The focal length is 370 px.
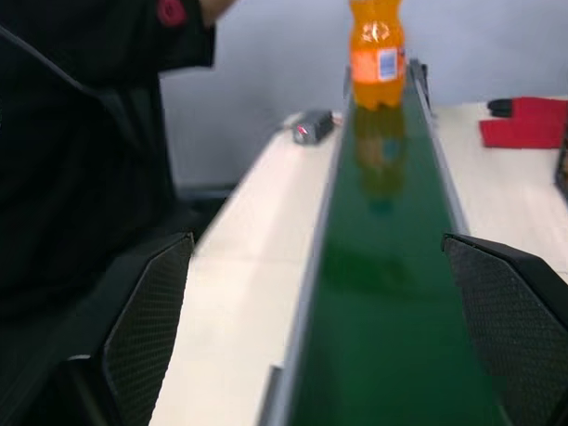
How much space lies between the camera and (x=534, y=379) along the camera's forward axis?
6.5 centimetres

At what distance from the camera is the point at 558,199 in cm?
34.9

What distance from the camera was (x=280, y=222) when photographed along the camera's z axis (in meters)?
0.414

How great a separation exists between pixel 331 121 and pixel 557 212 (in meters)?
0.337

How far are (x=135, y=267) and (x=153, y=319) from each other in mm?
11

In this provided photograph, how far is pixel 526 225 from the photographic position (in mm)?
325

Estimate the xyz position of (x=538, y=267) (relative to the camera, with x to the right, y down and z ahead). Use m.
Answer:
(0.050, 0.011, 0.071)

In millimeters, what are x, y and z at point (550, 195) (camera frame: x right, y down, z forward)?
(260, -17, 356)

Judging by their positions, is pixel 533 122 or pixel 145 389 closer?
pixel 145 389

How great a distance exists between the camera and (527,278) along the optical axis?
69 millimetres

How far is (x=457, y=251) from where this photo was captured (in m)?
0.097

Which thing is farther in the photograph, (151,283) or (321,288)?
(321,288)

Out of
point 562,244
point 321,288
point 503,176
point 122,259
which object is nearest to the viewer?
point 122,259

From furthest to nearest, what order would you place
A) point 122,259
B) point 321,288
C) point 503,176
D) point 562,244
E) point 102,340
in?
point 503,176, point 562,244, point 321,288, point 122,259, point 102,340

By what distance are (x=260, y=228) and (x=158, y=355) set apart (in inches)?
13.27

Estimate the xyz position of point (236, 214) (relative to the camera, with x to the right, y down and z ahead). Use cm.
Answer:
(-5.9, 0.2, 45.3)

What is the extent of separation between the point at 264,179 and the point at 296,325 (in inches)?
13.78

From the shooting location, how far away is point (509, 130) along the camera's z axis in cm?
46.4

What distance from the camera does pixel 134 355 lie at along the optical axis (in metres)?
0.064

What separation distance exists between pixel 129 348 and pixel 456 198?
9.69 inches

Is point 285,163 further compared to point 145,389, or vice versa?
point 285,163

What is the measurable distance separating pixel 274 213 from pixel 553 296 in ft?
1.223

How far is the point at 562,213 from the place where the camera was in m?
0.330
